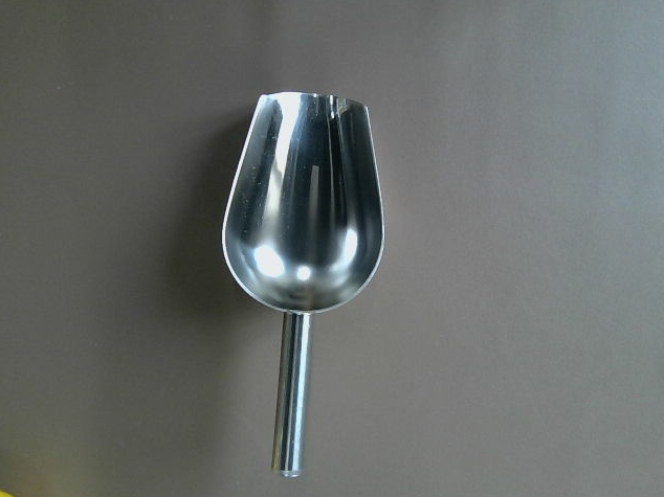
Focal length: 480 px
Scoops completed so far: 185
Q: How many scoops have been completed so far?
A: 185 scoops have been completed so far.
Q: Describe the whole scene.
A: A shiny metal scoop with a rounded bowl and a straight handle lies on a plain grey-brown surface. Its handle points down and light reflects off the bowl. A small bit of something yellow shows in the bottom left corner.
Q: need distance the silver scoop @ column 300, row 236 to point column 208, row 433
A: 15.7cm.
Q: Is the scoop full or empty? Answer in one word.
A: Empty
Q: Let me know the depth of point column 207, row 354.
A: 33.3cm.
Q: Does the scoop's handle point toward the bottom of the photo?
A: Yes, it does.
Q: Could you estimate how far the silver scoop @ column 300, row 236 is from the camera?
A: 28.8cm.
